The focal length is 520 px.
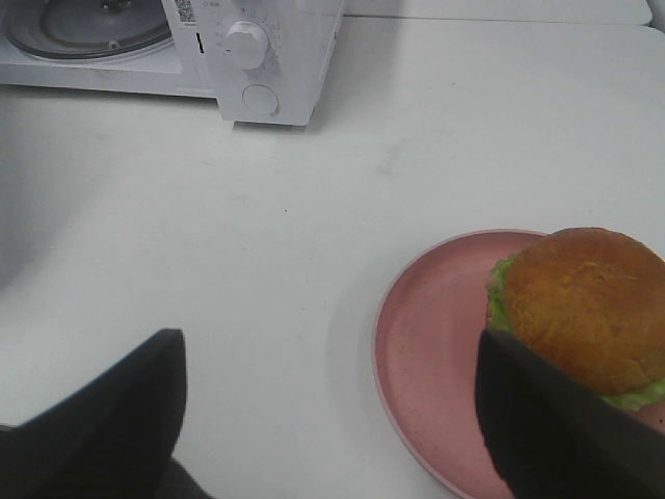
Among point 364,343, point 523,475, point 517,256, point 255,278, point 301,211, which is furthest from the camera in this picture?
point 301,211

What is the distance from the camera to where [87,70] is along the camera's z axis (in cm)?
53.9

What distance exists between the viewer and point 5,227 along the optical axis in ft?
1.573

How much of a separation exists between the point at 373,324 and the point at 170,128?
0.330 m

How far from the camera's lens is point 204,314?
40.8 cm

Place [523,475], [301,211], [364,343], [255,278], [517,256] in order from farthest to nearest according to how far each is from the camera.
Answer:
1. [301,211]
2. [255,278]
3. [364,343]
4. [517,256]
5. [523,475]

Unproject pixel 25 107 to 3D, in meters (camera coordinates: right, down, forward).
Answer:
(-0.350, -0.138, 0.595)

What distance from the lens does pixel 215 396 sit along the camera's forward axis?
0.365 meters

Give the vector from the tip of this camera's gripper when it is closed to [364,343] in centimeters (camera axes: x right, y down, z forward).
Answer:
(2.3, 5.3, 26.4)

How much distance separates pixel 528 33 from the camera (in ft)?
2.103

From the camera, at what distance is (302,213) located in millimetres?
470

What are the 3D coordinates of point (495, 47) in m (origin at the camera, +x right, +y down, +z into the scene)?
(0.194, -0.218, 0.626)

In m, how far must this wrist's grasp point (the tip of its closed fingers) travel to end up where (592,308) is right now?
0.195

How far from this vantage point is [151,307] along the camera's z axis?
0.415m

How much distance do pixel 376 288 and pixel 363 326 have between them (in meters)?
0.036

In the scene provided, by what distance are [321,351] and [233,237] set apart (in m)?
0.137

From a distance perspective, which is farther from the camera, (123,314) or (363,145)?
(363,145)

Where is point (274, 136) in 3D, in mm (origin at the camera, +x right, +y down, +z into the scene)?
(-61, -97, 542)

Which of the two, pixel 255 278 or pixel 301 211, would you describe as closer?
pixel 255 278

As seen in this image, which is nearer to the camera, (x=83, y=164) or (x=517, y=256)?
(x=517, y=256)

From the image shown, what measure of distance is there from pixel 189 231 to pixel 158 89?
16.3cm

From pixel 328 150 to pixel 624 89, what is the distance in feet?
1.074

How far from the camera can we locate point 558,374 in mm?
95

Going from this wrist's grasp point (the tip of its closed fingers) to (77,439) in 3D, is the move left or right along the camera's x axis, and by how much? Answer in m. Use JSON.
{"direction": "left", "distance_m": 0.035}

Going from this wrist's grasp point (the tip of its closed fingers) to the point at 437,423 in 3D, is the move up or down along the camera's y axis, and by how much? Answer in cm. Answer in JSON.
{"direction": "down", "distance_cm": 9.5}

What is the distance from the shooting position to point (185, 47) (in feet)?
1.563

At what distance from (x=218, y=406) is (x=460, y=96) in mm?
404
